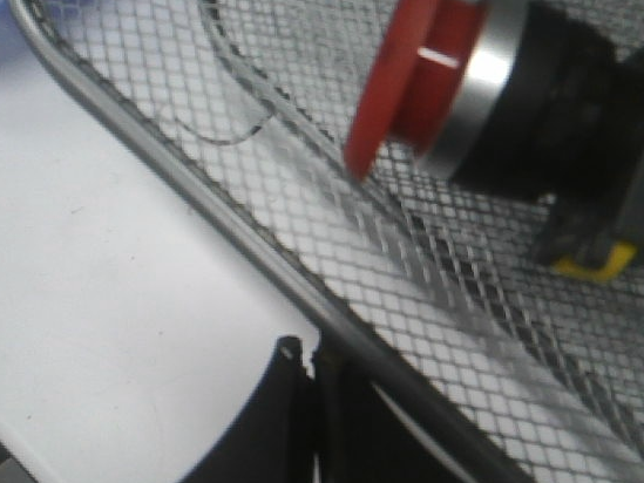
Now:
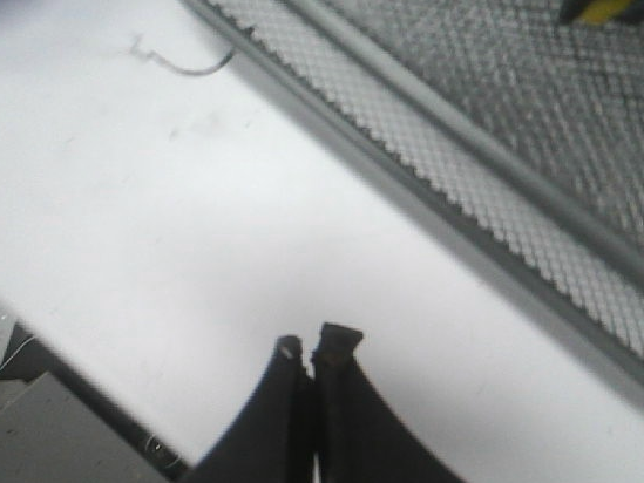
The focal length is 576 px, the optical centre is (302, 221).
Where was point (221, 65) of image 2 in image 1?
[248, 135]
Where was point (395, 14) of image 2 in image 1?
hidden
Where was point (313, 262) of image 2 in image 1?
hidden
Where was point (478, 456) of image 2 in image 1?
out of view
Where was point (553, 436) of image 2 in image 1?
out of view
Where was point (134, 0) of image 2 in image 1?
[162, 65]
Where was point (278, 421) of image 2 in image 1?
on the gripper
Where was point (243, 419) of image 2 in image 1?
on the gripper
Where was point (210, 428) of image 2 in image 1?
out of view
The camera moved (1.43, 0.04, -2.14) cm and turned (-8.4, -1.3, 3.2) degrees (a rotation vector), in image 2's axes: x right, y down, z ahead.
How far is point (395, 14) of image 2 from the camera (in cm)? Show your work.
Same point in image 1: hidden, so can't triangulate
Depth ≈ 20.8 cm
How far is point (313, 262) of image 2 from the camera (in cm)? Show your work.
Same point in image 1: hidden, so can't triangulate
Depth ≈ 21.3 cm
